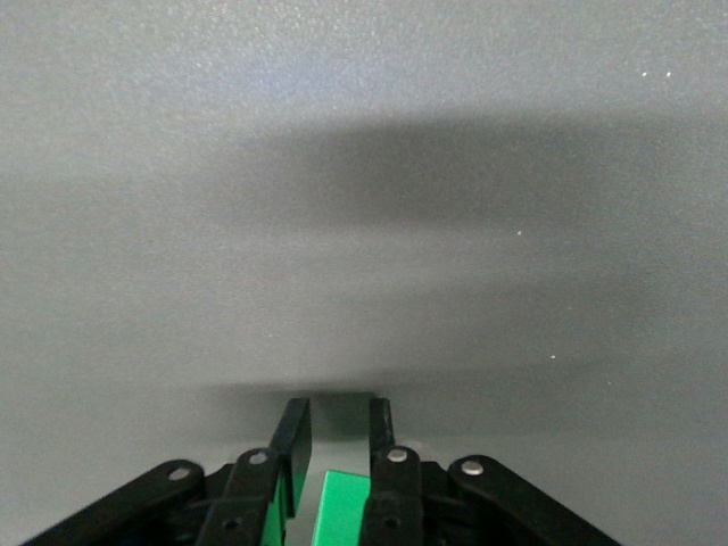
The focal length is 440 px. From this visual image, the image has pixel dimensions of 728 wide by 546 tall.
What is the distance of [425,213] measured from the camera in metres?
0.133

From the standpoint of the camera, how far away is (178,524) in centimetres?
10.5

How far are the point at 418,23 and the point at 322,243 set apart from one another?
6.6 cm

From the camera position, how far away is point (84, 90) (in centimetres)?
12.3

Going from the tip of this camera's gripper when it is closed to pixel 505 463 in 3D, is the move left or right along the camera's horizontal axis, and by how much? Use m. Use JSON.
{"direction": "right", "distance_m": 0.063}

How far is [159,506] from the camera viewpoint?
0.099 meters

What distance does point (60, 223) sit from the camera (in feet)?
0.454

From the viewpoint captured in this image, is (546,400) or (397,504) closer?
(397,504)

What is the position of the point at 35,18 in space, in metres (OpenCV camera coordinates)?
(-0.089, -0.069, 0.117)

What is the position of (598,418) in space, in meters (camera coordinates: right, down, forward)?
(0.083, 0.051, 0.158)

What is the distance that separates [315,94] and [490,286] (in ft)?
0.256

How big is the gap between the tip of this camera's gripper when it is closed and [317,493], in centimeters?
2.9

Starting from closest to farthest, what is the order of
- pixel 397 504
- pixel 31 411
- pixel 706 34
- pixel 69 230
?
pixel 397 504 → pixel 706 34 → pixel 69 230 → pixel 31 411

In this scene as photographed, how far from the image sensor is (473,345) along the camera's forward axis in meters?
0.149

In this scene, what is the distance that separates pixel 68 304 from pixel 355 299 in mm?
98

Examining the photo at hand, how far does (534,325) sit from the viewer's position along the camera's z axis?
145 millimetres

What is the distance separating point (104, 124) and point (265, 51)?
0.052 meters

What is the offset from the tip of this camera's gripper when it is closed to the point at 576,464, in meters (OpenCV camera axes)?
(0.090, 0.009, 0.002)

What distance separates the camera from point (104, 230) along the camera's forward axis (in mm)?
139

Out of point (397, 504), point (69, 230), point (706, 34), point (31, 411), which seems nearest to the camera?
point (397, 504)

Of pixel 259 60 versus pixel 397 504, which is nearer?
pixel 397 504

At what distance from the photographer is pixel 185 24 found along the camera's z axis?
0.116m

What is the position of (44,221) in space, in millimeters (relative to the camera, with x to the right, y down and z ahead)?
(-102, -18, 138)

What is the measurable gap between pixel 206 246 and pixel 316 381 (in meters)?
0.060

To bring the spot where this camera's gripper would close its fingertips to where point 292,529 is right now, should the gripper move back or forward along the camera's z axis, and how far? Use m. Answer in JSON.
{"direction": "forward", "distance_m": 0.020}

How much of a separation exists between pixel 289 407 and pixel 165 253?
6.6 centimetres

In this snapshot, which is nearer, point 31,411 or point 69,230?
point 69,230
